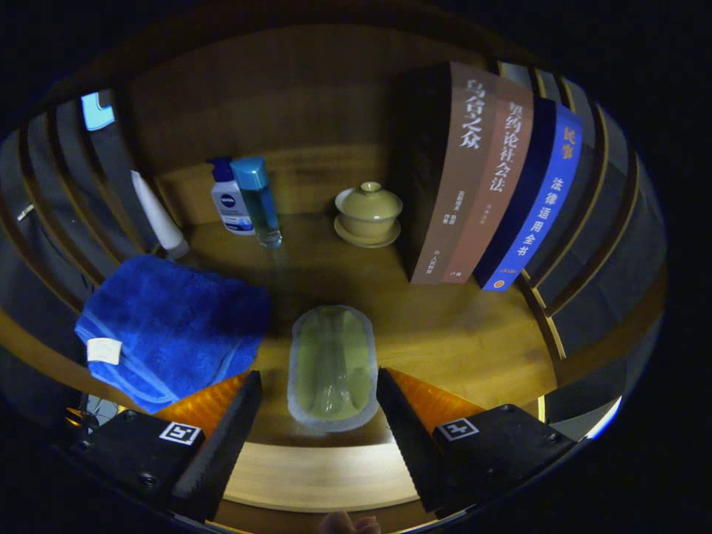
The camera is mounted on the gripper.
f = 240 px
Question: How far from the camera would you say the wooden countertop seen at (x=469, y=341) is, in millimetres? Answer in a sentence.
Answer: The wooden countertop seen at (x=469, y=341) sits 221 mm from the camera.

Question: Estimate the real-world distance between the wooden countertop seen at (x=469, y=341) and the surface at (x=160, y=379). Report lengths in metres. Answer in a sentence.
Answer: Going straight from the wooden countertop seen at (x=469, y=341) to the surface at (x=160, y=379) covers 0.283 m.

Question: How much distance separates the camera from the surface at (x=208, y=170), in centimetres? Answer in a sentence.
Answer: In this image, the depth of the surface at (x=208, y=170) is roughly 26.4 cm.

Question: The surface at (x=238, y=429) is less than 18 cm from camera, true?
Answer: Yep

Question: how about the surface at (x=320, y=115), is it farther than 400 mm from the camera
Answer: Nope

